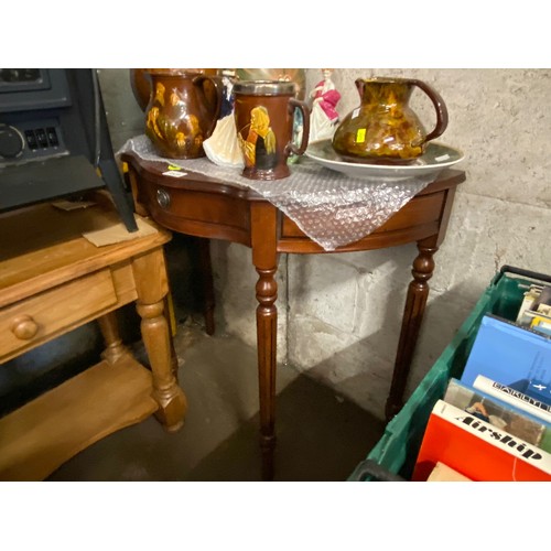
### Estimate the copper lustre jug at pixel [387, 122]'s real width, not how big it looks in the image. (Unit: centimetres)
21.7

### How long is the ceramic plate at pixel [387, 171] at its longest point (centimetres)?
29.6

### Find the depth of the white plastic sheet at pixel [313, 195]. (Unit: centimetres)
102.2

